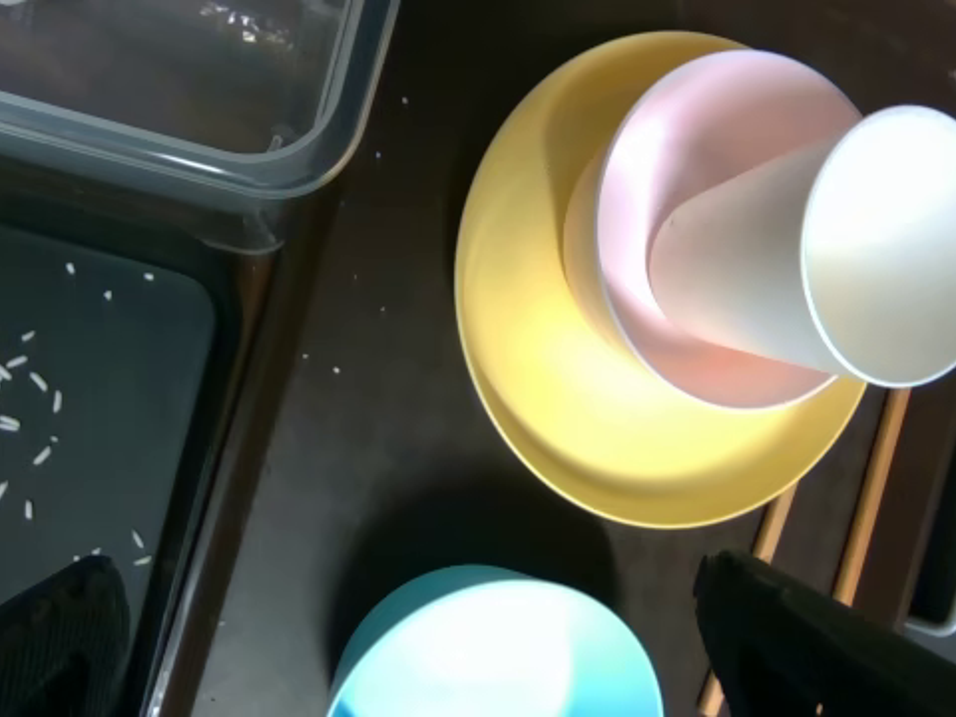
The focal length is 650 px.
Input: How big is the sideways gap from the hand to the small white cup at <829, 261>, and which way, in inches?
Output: right: 5.1 inches
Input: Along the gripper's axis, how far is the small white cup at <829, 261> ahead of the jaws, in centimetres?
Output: 11.9 centimetres
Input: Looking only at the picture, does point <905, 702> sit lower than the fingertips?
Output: yes
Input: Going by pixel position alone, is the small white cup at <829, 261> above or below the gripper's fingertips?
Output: above
